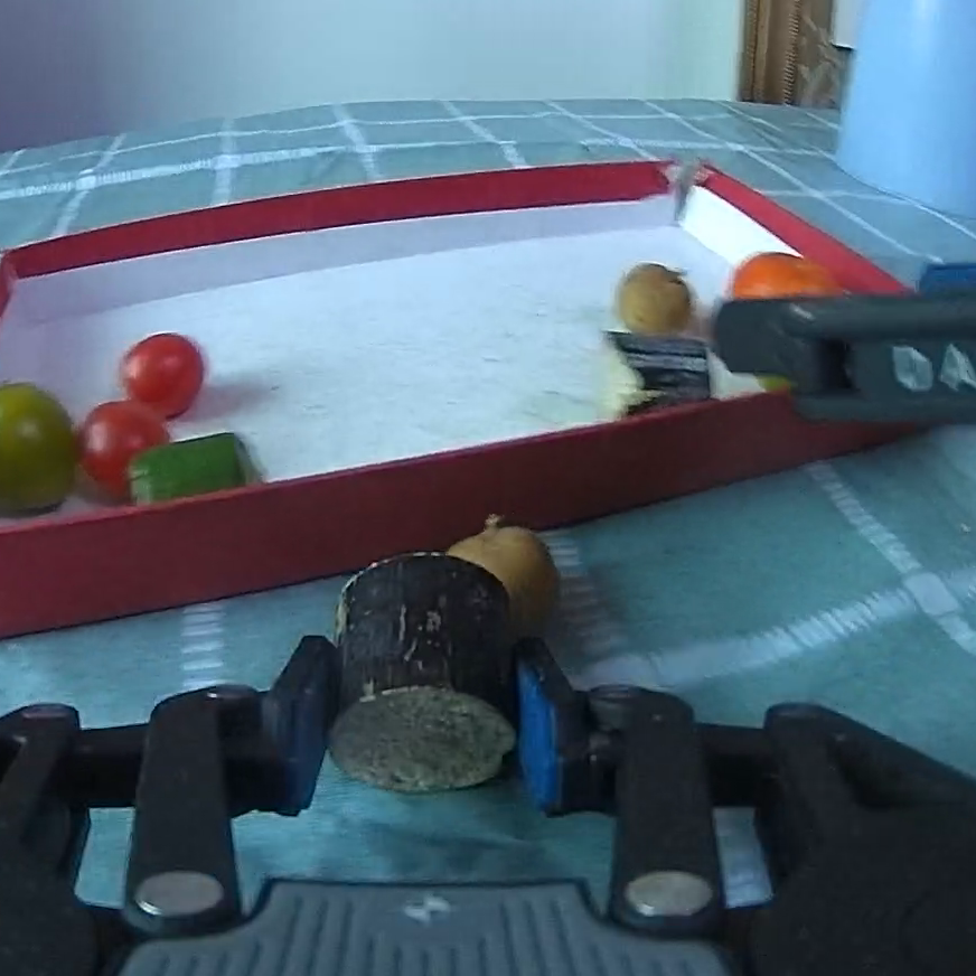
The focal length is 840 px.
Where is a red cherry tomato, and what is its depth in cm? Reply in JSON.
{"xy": [159, 372], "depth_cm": 24.8}
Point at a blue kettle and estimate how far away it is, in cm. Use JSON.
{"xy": [942, 74], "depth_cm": 44.6}
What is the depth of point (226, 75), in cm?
112.1
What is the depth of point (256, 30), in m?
1.08
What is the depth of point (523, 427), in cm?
25.5
